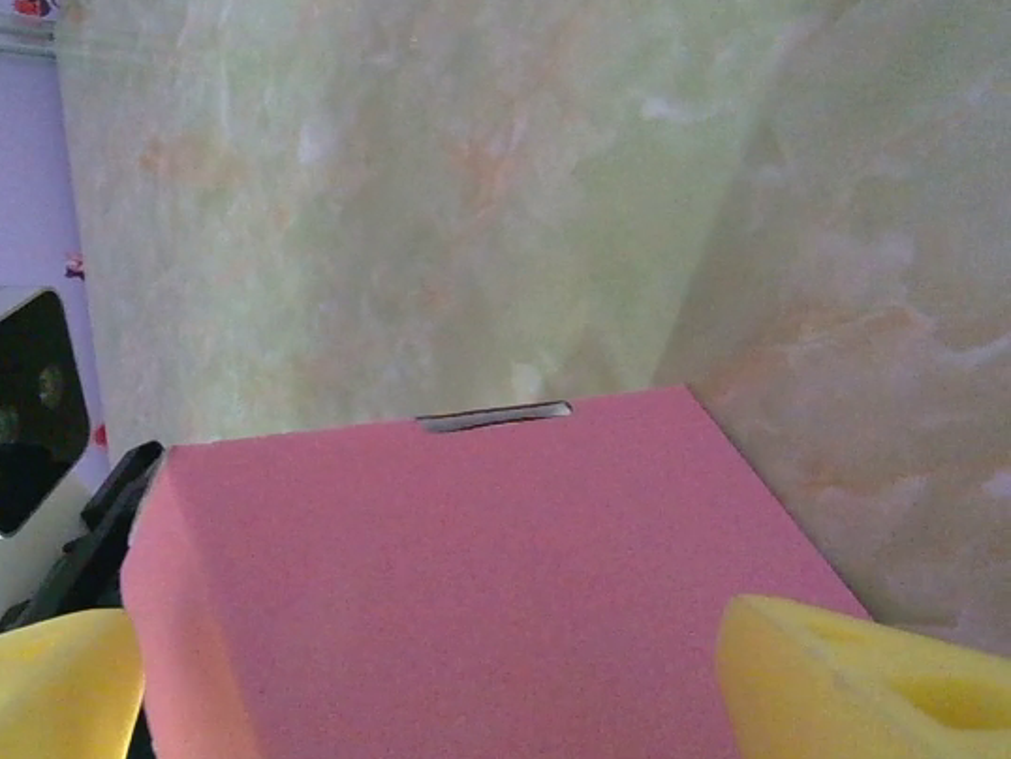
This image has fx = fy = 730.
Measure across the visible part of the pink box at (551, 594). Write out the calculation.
Actual span ≈ 14.0 cm
Edge pixels: (124, 594), (850, 594)
Span in pixels = 850 - 124 = 726 px
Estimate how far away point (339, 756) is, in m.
0.092
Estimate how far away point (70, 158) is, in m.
0.718
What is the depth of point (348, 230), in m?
0.305
